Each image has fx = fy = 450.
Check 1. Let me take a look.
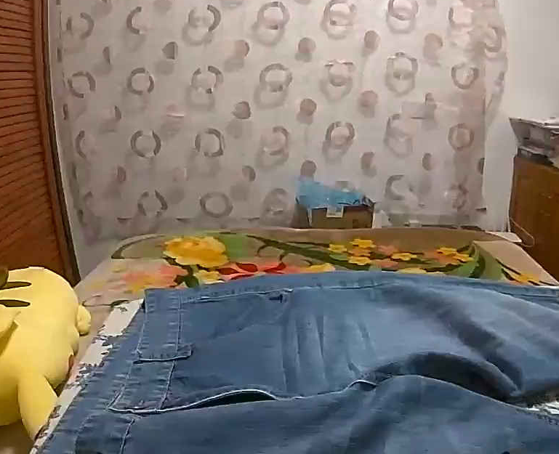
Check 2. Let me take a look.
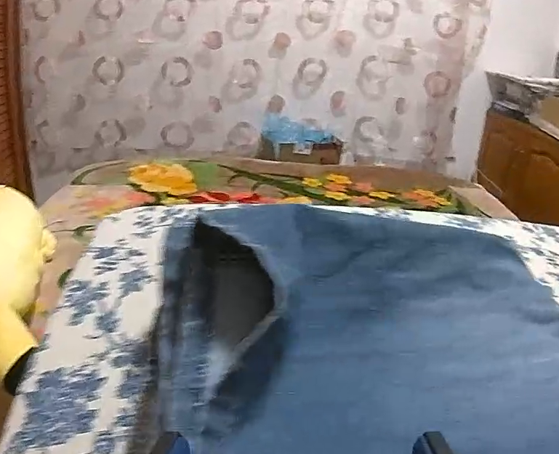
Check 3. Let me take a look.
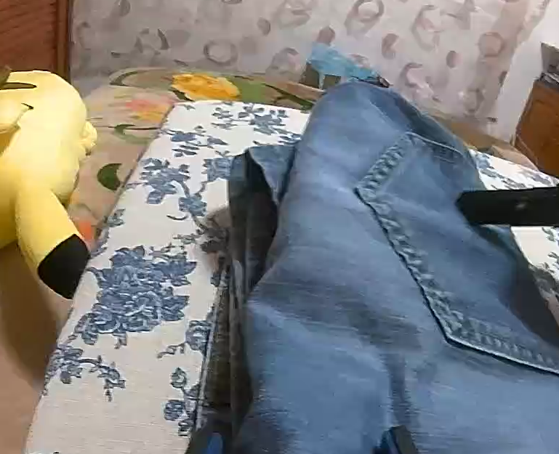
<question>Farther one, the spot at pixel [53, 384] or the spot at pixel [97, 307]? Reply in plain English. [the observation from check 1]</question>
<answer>The spot at pixel [97, 307] is further.</answer>
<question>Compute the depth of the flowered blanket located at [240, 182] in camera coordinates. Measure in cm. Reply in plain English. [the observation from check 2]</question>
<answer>I'd estimate 134.1 cm.</answer>
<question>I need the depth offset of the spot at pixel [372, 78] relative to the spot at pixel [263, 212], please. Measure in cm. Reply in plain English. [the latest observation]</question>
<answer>It's 171.6 cm farther away.</answer>
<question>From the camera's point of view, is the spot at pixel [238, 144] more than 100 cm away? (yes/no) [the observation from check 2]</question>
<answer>Yes</answer>
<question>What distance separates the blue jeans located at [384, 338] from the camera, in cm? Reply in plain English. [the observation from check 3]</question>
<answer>It's roughly 13.7 cm from the lens.</answer>
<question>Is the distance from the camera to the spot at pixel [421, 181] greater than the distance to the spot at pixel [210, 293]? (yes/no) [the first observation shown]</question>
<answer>Yes</answer>
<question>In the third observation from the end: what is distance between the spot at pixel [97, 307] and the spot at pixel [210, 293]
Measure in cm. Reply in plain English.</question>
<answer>Roughly 57.5 cm.</answer>
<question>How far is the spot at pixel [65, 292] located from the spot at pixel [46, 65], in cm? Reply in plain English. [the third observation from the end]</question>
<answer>It comes to 78.2 cm.</answer>
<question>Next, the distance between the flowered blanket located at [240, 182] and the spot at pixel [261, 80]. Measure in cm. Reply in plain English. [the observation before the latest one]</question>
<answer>It's about 90.7 cm.</answer>
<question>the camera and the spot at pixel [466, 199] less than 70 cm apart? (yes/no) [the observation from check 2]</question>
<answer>No</answer>
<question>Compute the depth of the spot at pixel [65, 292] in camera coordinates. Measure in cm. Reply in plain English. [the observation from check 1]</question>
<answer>Approximately 79.7 cm.</answer>
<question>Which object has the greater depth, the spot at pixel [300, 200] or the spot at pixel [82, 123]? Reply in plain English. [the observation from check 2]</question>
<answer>That would be the spot at pixel [82, 123].</answer>
